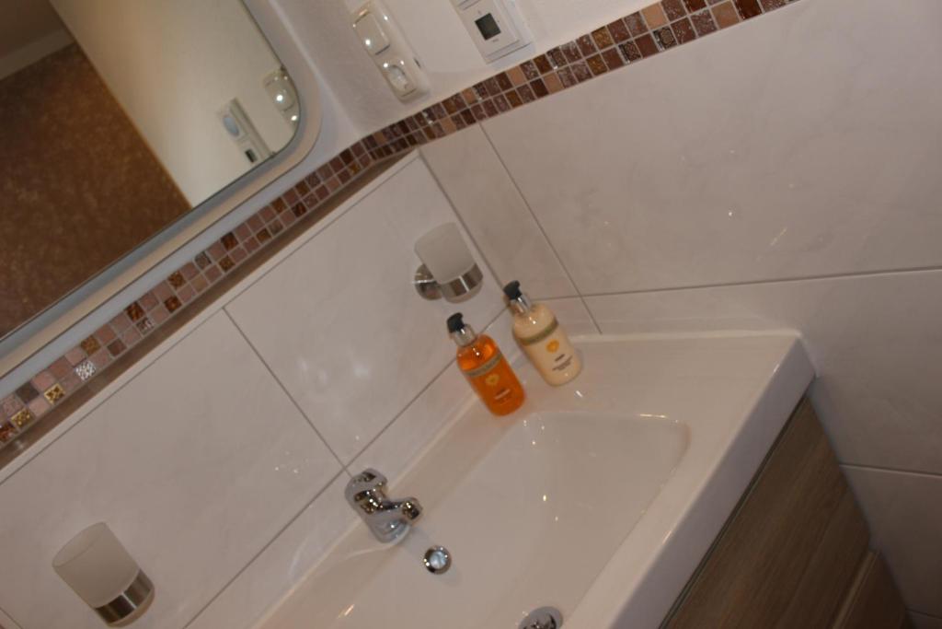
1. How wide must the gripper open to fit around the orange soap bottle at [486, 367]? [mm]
~65 mm
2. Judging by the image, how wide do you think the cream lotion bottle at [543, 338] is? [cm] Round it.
~7 cm
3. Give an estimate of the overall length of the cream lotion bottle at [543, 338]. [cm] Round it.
~18 cm
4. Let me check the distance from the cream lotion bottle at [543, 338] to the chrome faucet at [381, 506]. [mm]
~352 mm
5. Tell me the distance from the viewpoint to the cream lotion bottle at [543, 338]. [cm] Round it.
~177 cm
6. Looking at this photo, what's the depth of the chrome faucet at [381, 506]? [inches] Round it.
~67 in
